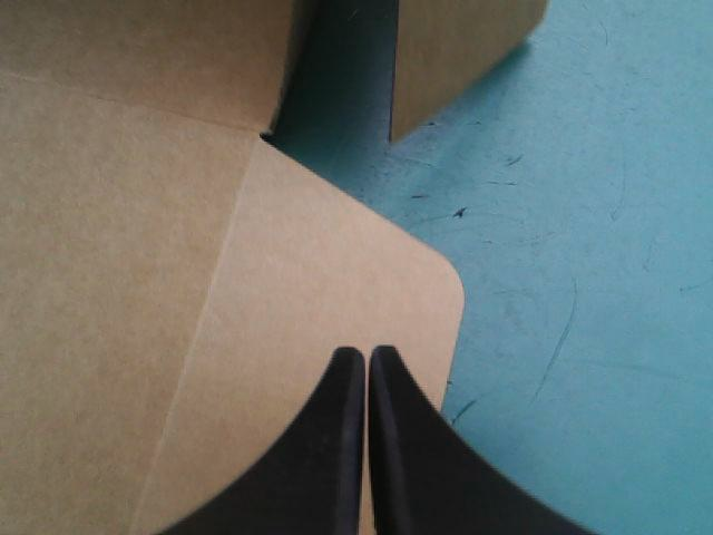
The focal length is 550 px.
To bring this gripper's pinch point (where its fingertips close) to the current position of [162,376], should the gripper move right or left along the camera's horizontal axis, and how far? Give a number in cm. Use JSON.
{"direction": "left", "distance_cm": 7.6}

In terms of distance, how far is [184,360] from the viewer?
8.49 inches

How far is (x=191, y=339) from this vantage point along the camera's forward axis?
0.218 metres

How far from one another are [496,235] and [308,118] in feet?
0.318

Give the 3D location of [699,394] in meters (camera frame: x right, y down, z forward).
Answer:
(0.130, 0.058, 0.210)

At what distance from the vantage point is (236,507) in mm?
65

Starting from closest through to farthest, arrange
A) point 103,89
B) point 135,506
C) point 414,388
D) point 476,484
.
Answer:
point 476,484 < point 414,388 < point 135,506 < point 103,89

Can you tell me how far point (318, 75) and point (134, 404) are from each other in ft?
0.519

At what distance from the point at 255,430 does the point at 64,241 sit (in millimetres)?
111

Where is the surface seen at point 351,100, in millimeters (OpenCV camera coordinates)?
(-2, -63, 247)

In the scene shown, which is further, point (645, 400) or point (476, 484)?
point (645, 400)

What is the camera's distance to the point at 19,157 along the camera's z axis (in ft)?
0.779

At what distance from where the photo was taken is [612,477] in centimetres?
20.4

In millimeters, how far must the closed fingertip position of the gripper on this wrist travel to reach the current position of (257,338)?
105

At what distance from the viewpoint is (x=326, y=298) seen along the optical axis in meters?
0.223

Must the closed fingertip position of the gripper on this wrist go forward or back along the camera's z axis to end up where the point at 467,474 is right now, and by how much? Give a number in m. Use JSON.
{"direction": "back", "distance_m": 0.050}

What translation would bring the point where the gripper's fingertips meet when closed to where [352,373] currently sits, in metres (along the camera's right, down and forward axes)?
(-0.002, -0.007, -0.019)

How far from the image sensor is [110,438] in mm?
207

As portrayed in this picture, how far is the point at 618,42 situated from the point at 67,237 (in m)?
0.253

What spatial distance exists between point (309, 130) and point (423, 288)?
0.086 metres

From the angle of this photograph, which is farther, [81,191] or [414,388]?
[81,191]

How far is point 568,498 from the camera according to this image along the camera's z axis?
0.665 ft

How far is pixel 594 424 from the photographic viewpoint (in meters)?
0.209

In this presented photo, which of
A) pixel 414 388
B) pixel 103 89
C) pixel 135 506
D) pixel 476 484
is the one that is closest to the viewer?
pixel 476 484

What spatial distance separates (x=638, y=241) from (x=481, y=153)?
0.239 ft

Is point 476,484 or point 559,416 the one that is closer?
point 476,484

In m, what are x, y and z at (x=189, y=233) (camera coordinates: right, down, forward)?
(-0.069, -0.003, 0.231)
